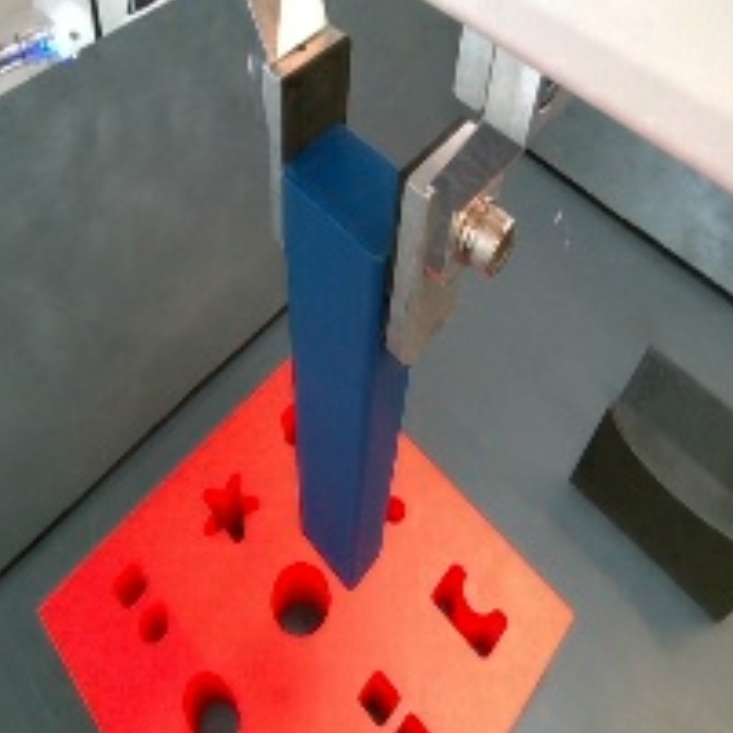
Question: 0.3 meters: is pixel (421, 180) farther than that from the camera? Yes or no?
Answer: no

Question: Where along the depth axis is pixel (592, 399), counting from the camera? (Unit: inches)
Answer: 19.1 inches.

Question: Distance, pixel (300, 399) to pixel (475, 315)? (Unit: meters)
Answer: Straight line: 0.355 meters.

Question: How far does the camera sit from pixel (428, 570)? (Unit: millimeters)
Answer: Estimated at 350 millimeters.

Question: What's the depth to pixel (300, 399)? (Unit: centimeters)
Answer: 18.6 centimeters or so.

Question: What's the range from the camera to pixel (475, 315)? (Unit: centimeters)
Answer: Approximately 51.8 centimeters.

